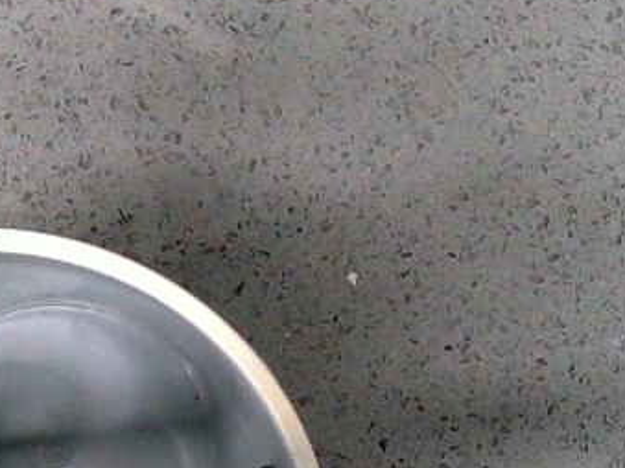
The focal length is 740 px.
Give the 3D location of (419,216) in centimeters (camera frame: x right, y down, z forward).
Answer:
(2.6, -0.4, 19.0)

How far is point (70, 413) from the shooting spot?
0.517ft

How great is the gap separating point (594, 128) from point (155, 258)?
117 mm

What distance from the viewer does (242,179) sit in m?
0.184

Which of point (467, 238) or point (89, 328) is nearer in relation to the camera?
point (89, 328)

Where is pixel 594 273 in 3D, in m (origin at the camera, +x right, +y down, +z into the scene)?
(0.071, 0.011, 0.195)

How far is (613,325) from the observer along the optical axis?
19.4cm

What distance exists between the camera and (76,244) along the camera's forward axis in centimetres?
8.1

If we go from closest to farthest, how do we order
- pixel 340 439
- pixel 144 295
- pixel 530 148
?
pixel 144 295
pixel 340 439
pixel 530 148

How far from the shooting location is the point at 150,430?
6.31 inches

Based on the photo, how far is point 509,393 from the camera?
18.6 centimetres

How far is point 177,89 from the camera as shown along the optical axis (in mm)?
185

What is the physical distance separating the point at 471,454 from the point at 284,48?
0.365 feet

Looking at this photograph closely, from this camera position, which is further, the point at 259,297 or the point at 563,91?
the point at 563,91

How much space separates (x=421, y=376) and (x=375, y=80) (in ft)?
0.248

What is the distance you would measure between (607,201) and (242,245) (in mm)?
94

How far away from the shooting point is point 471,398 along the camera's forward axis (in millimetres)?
184

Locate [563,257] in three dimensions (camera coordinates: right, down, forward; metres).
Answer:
(0.063, 0.006, 0.195)

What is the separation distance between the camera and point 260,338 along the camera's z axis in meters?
0.178

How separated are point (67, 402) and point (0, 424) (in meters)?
0.015

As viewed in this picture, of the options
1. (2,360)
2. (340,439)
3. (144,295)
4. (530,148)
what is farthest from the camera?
(530,148)

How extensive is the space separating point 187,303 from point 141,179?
10.3 cm

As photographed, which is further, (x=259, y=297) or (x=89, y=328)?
(x=259, y=297)
